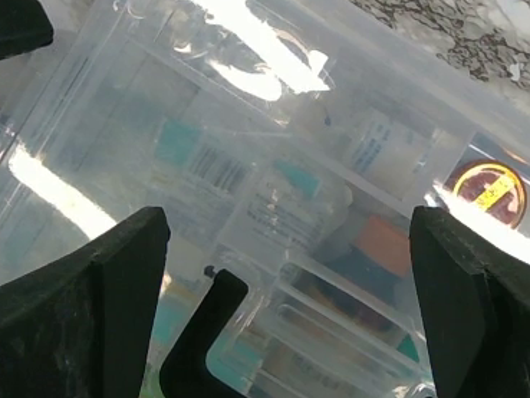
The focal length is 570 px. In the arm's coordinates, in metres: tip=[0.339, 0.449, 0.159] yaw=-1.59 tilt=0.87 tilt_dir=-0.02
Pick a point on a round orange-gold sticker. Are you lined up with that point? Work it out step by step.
Round orange-gold sticker: at (489, 184)
Spot straight below the gripper: (289, 213)
Gap right in the image ≈ 0.057 m
Gap up in the image ≈ 0.007 m
Image right, in the arm's axes = (cos(yaw), sin(yaw)) = (cos(-1.59), sin(-1.59)) = (-0.019, -1.000)
Image up, in the arm's axes = (-sin(yaw), cos(yaw)) = (1.000, -0.019)
Move = gap right × image right + gap up × image up = 0.057 × (-0.019, -1.000) + 0.007 × (1.000, -0.019) = (0.006, -0.057) m
New position = tip + move = (0.339, 0.449) + (0.006, -0.057) = (0.345, 0.392) m
Distance to move = √(0.006² + (-0.057)²) = 0.057 m
Lined up (within 0.02 m)? 0.057 ≥ 0.02, so no
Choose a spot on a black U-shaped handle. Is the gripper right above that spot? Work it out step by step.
Black U-shaped handle: at (191, 388)
Spot straight below the gripper: (289, 213)
Gap right in the image ≈ -0.028 m
Gap up in the image ≈ -0.050 m
Image right, in the arm's axes = (cos(yaw), sin(yaw)) = (cos(-1.59), sin(-1.59)) = (-0.019, -1.000)
Image up, in the arm's axes = (-sin(yaw), cos(yaw)) = (1.000, -0.019)
Move = gap right × image right + gap up × image up = -0.028 × (-0.019, -1.000) + (-0.050) × (1.000, -0.019) = (-0.049, 0.029) m
New position = tip + move = (0.339, 0.449) + (-0.049, 0.029) = (0.290, 0.478) m
Distance to move = √((-0.049)² + 0.029²) = 0.057 m
Lined up (within 0.02 m)? 0.057 ≥ 0.02, so no
